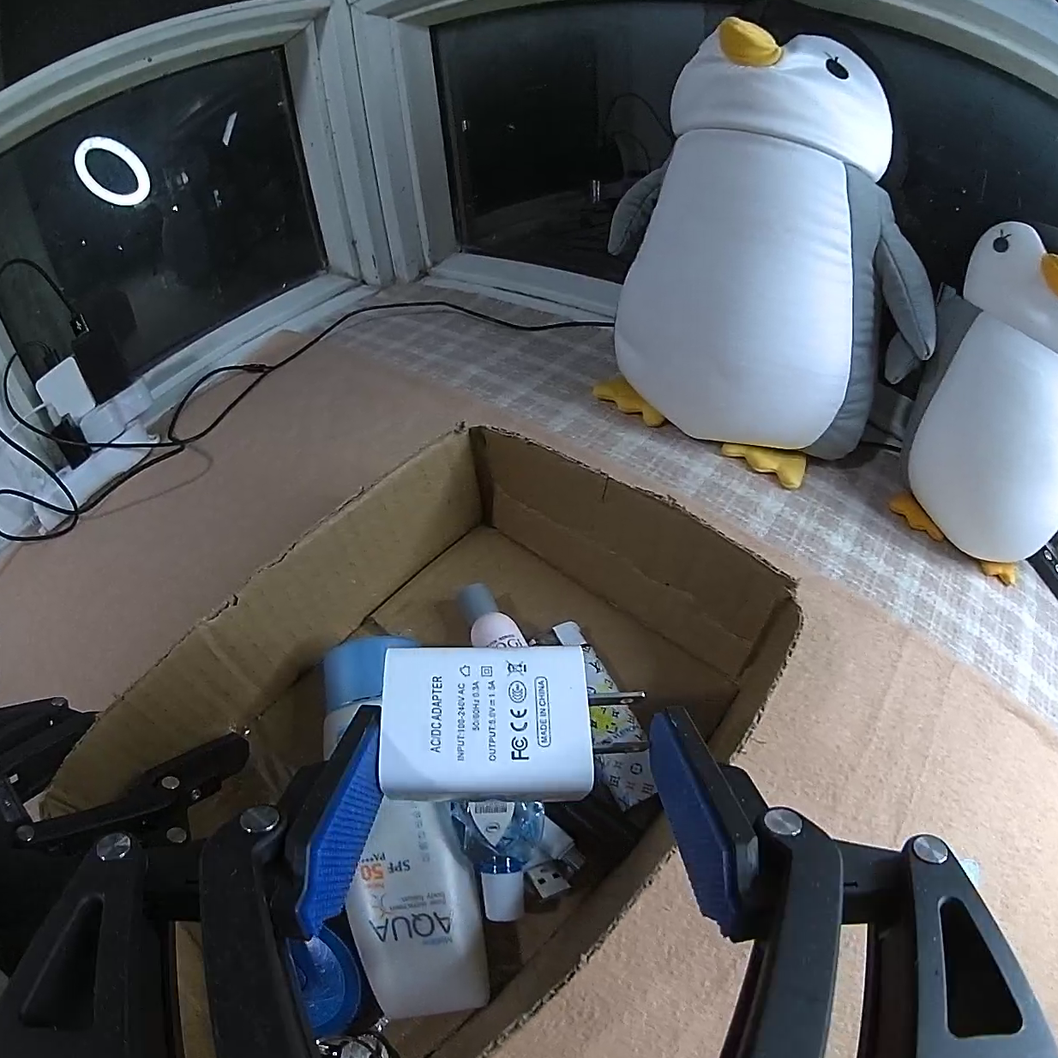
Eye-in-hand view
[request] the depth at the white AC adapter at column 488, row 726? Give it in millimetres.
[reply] 109 millimetres
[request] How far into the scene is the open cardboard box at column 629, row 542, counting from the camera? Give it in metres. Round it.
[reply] 0.22 metres
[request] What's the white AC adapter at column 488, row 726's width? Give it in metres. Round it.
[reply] 0.04 metres
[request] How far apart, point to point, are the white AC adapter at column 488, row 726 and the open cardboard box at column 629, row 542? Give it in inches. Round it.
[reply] 5 inches
